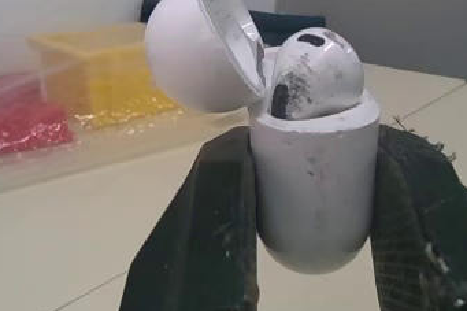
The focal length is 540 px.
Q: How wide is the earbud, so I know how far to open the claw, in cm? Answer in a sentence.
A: The span of the earbud from edge to edge is 1.4 centimeters.
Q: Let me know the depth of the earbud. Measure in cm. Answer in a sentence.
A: The distance between the camera and the earbud comes out to 7.7 centimeters.
